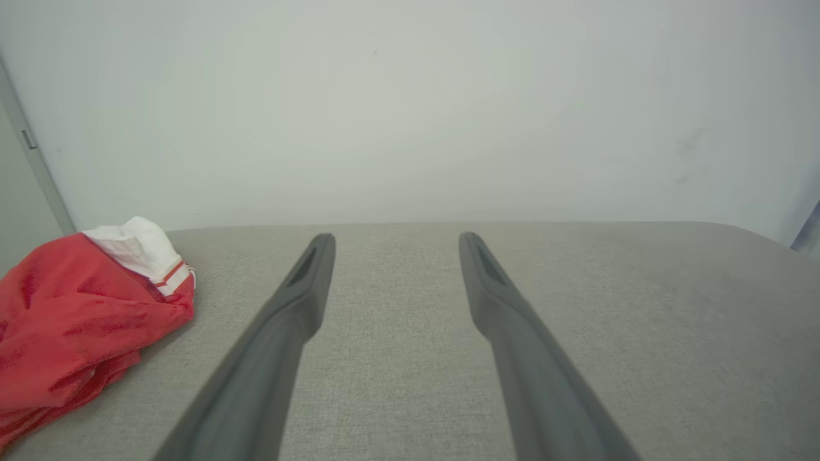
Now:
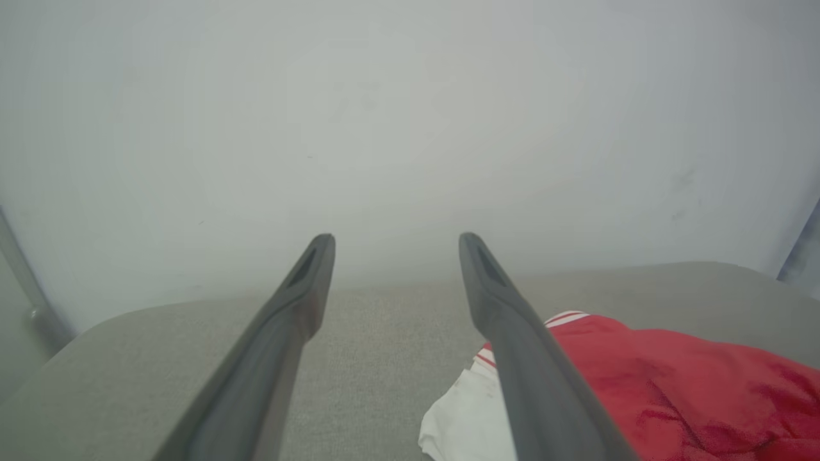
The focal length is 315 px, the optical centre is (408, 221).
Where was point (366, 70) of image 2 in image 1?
[371, 11]
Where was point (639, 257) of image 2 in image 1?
[640, 214]
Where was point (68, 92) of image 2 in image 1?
[98, 31]
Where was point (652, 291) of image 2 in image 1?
[639, 228]
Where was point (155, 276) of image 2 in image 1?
[177, 209]
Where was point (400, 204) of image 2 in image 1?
[403, 148]
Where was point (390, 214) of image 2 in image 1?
[393, 158]
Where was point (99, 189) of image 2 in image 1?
[126, 124]
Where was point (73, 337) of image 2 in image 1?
hidden
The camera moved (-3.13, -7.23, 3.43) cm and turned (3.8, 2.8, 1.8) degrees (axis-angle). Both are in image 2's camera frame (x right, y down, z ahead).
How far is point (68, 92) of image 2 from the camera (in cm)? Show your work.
Same point in image 1: (98, 31)
Lens distortion: too large to triangulate
Estimated depth ≈ 45.3 cm
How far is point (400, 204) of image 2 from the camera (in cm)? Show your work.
Same point in image 1: (403, 148)
Lens distortion: small
Without the rotation = (403, 148) rotated by (-3.8, -2.8, -1.8) degrees = (386, 170)
Disparity in y = 170 − 204 = -34 px
Pixels from centre = 170 − 221 = -51 px
Depth = (focal length × move down − pixels from centre × move ahead) / disparity = (315 × (-7.23) − (-51) × 3.43) / (-34) = (-2277.45 − (-174.93)) / (-34) = -2102.52 / (-34) = 61.8 cm
